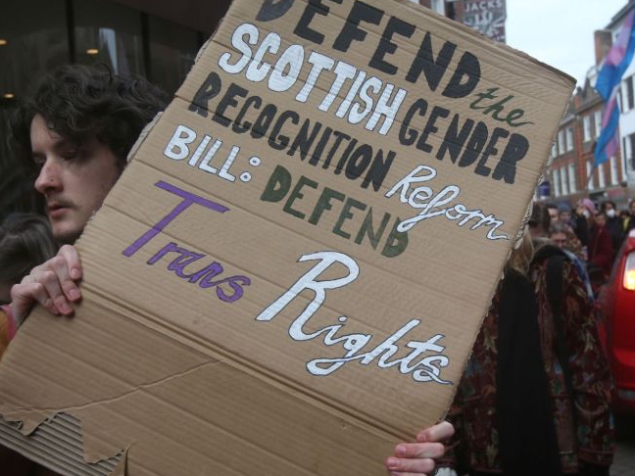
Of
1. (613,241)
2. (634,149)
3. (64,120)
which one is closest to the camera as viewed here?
(64,120)

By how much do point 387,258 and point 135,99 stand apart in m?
0.82

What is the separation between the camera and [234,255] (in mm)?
1565

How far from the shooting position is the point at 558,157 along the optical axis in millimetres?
66908

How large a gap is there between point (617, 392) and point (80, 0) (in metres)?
5.62

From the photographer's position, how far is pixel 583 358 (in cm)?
322

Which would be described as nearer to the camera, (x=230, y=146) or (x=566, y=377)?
(x=230, y=146)

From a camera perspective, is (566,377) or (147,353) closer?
(147,353)

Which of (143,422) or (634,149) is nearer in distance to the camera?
(143,422)

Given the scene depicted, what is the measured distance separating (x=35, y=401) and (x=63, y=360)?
84mm

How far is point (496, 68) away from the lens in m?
1.70

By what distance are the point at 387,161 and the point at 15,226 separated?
1823 millimetres

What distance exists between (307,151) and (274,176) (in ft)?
0.29

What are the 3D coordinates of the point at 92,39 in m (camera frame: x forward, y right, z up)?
(7.60, -2.05, 1.81)

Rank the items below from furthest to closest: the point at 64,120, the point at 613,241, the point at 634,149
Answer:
the point at 634,149, the point at 613,241, the point at 64,120

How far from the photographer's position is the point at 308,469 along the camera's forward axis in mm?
1440

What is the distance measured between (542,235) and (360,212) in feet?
10.9

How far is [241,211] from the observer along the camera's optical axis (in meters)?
1.61

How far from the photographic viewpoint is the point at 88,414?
58.5 inches

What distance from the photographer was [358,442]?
1.45 meters

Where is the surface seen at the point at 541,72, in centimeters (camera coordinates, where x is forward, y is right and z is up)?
(168, 48, 35)

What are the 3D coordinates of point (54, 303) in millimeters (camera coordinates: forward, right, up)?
(1532, -484, -121)

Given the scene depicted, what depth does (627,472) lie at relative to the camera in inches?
223
